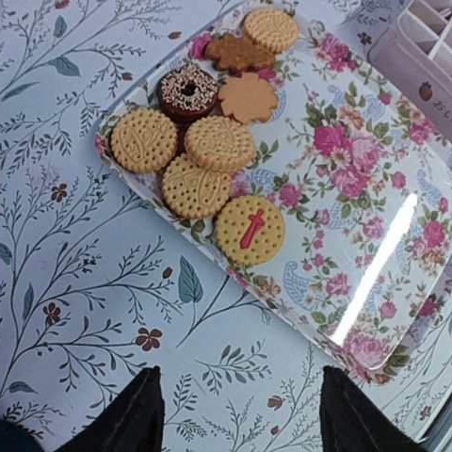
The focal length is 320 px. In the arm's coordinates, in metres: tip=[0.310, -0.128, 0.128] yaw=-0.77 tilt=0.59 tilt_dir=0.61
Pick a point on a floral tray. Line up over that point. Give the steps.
Floral tray: at (382, 216)
Where the gripper would land: (219, 320)
Error right in the picture ~ 0.130 m
Error up in the picture ~ 0.076 m
Picture right, in the arm's axes = (cos(yaw), sin(yaw)) = (cos(-0.77), sin(-0.77)) = (0.718, -0.696)
Picture up, in the arm's axes = (-sin(yaw), cos(yaw)) = (0.696, 0.718)
Move = error right * picture right + error up * picture up = 0.130 * (0.718, -0.696) + 0.076 * (0.696, 0.718) = (0.146, -0.036) m
Goal = tip + move = (0.310, -0.128) + (0.146, -0.036) = (0.456, -0.164) m
Length of the move = sqrt(0.146**2 + (-0.036)**2) = 0.150 m
Already lined up (within 0.02 m)? 0.150 >= 0.02, so no
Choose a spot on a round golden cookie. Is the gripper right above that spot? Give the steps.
Round golden cookie: at (250, 226)
Where the gripper would land: (219, 320)
Error right in the picture ~ 0.022 m
Error up in the picture ~ 0.065 m
Picture right, in the arm's axes = (cos(yaw), sin(yaw)) = (cos(-0.77), sin(-0.77)) = (0.718, -0.696)
Picture up, in the arm's axes = (-sin(yaw), cos(yaw)) = (0.696, 0.718)
Move = error right * picture right + error up * picture up = 0.022 * (0.718, -0.696) + 0.065 * (0.696, 0.718) = (0.061, 0.031) m
Goal = tip + move = (0.310, -0.128) + (0.061, 0.031) = (0.371, -0.097) m
Length of the move = sqrt(0.061**2 + 0.031**2) = 0.068 m
Lined up (within 0.02 m)? 0.068 >= 0.02, so no
